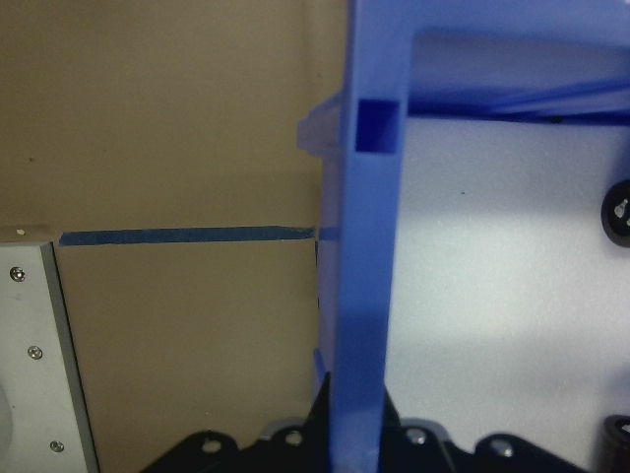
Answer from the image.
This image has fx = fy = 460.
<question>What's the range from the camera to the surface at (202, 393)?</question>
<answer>It's 350 mm away.</answer>
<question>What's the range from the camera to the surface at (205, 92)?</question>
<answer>It's 294 mm away.</answer>
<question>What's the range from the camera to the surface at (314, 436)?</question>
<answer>It's 114 mm away.</answer>
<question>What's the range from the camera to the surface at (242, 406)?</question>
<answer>It's 352 mm away.</answer>
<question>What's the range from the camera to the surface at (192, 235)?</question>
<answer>It's 318 mm away.</answer>
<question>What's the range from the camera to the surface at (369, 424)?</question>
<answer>It's 111 mm away.</answer>
